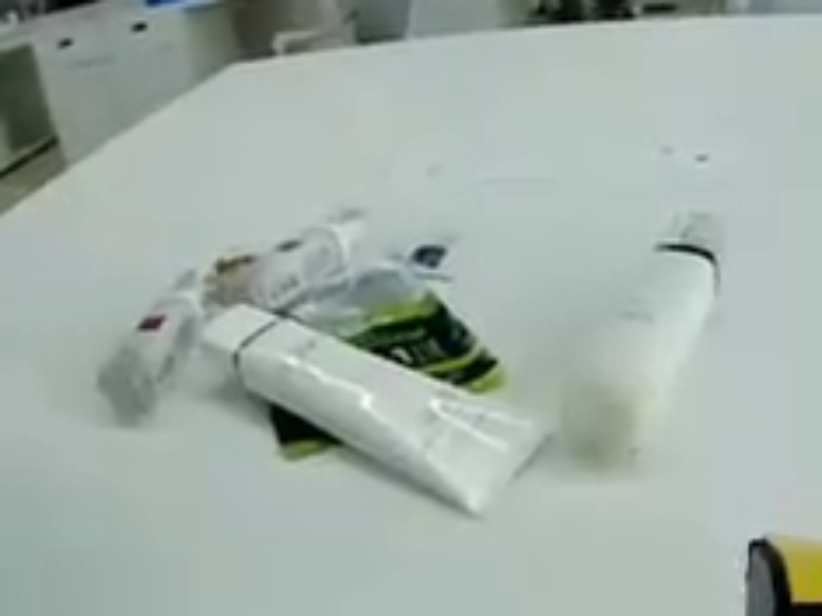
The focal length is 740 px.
Direction check: does moving the white tube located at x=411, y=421 to the white bottle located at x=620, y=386 mean going left or right in the image? right
Is the width of the white tube shorter than 3 centimetres? (Y/N) N
